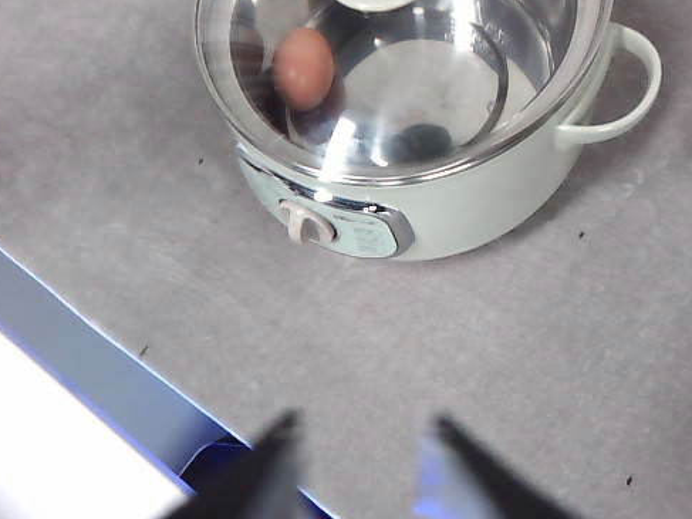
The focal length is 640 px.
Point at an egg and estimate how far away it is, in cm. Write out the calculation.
Location: (304, 61)
Edge pixels: (273, 68), (334, 68)
Apparent size = 334 - 273 = 61 px
Real size ≈ 4.5 cm
Depth = focal length * real size / apparent size = 640 * 4.5 / 61 = 47.2 cm
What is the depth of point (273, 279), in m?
0.483
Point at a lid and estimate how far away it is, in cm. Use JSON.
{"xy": [408, 93], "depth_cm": 47.2}
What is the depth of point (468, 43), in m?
0.465
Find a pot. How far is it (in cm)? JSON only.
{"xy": [449, 125], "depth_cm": 45.4}
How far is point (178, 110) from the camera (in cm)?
54.1
